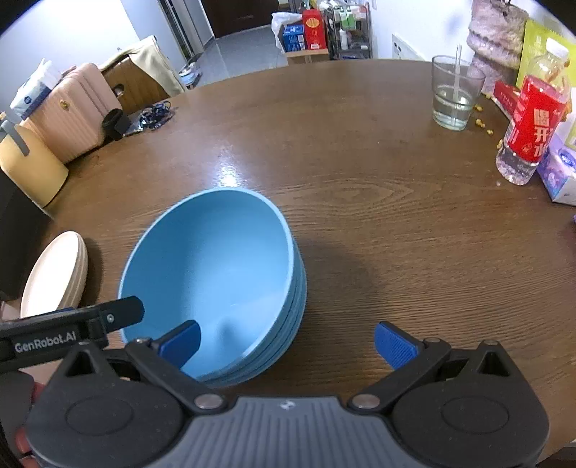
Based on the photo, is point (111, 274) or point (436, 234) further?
point (111, 274)

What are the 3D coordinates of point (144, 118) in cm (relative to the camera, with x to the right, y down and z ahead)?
(-36.0, -34.8, 52.3)

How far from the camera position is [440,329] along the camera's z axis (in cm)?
22.2

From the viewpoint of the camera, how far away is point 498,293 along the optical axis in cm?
22.0

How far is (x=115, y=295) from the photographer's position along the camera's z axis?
0.314 meters

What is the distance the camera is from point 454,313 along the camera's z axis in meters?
0.225

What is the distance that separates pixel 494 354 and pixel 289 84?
57.6 cm

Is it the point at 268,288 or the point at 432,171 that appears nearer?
the point at 268,288

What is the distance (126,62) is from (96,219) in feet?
1.948

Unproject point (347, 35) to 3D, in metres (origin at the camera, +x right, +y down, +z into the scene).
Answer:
(0.416, -1.621, 1.394)

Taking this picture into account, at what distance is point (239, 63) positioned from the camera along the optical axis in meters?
2.416

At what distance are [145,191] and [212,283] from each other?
0.963 feet

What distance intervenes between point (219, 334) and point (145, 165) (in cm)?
40.6

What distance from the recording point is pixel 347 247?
0.280 meters

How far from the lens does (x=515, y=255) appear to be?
0.232m

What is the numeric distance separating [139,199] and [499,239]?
53.0cm

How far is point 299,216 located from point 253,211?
0.417ft

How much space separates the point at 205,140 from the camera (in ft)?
1.403

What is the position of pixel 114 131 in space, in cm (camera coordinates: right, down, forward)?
(-44.3, -32.3, 51.1)

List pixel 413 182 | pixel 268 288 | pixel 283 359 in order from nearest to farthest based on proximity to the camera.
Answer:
pixel 268 288 < pixel 283 359 < pixel 413 182

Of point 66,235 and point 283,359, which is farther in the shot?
point 66,235

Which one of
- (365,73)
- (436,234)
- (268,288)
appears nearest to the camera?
(268,288)

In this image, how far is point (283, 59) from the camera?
7.323ft
